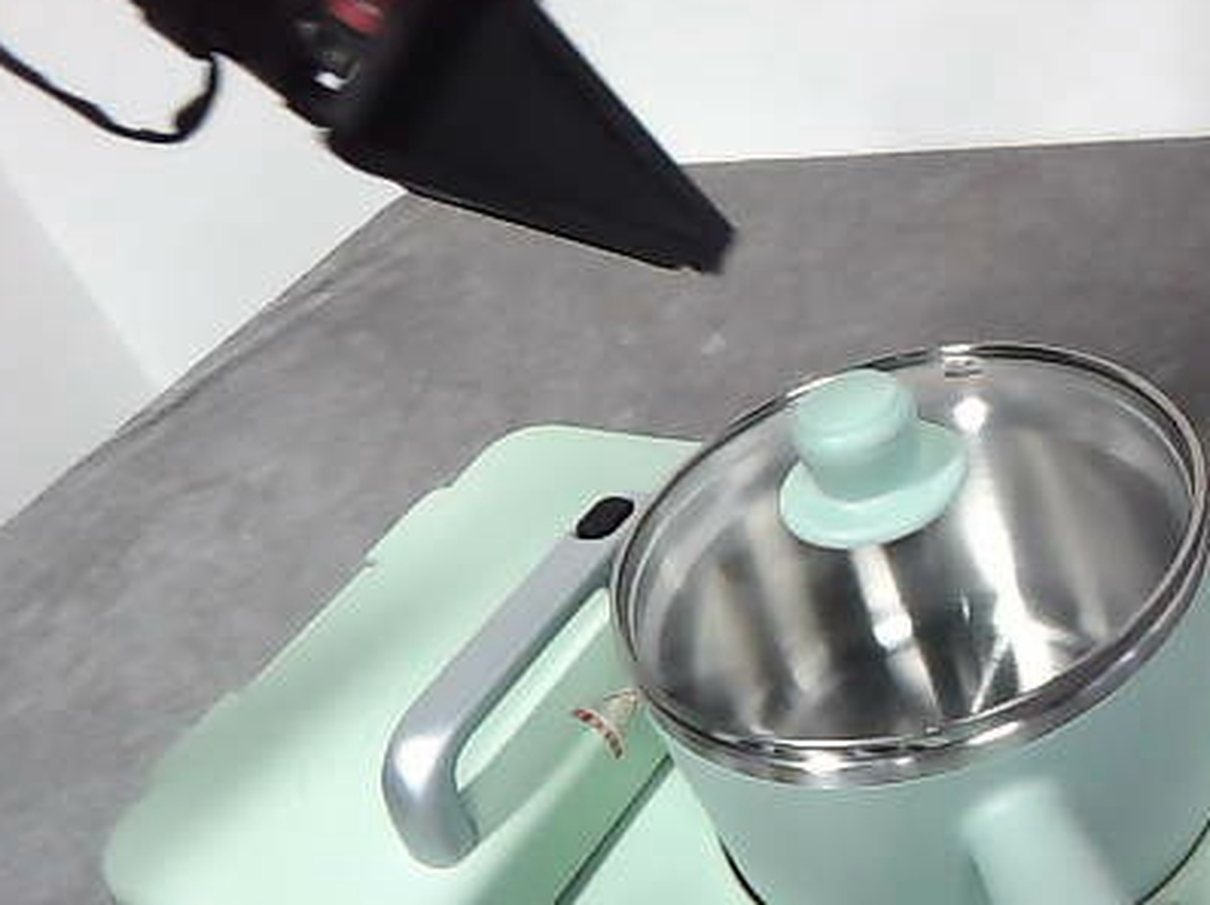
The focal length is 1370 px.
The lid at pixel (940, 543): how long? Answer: 6.1 inches
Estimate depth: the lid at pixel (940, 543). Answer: 13.6 inches
